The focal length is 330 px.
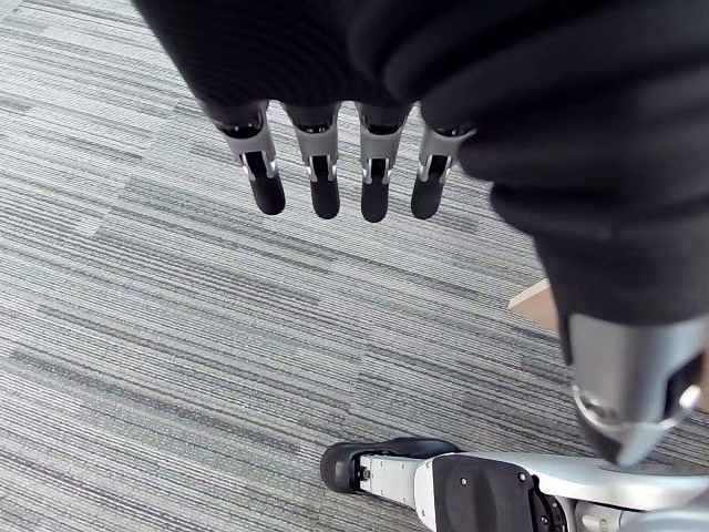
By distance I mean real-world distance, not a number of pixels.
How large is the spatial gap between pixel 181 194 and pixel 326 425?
445 mm

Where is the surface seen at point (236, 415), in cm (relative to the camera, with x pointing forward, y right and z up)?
(46.1, -17.6, -19.1)

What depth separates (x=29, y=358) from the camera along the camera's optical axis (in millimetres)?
465

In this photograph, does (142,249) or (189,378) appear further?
(142,249)

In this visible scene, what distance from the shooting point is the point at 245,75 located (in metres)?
0.06

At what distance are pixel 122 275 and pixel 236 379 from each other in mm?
244

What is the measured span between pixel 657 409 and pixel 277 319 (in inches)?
19.01

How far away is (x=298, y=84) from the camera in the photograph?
0.07 metres

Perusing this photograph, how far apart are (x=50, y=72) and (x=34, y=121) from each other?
0.413 feet

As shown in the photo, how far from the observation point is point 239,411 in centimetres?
46.2

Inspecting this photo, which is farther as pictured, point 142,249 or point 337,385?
point 142,249

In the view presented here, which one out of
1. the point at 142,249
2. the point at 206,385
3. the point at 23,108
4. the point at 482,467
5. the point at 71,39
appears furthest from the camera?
the point at 71,39

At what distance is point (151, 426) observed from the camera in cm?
44.9

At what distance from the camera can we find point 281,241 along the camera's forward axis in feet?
1.83

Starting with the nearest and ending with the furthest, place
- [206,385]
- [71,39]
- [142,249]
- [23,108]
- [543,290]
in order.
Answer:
[543,290] < [206,385] < [142,249] < [23,108] < [71,39]

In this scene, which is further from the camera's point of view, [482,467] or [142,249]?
[142,249]

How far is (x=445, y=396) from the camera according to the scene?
0.49 m

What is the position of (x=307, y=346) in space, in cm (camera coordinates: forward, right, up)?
(49.9, -8.6, -10.5)

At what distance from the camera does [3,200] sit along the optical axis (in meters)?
0.55

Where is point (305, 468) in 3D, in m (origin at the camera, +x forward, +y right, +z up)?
(0.445, -0.079, -0.255)

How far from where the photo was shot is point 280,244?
0.55 meters

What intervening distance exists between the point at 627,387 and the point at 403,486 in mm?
348

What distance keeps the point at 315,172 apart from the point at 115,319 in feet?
1.60
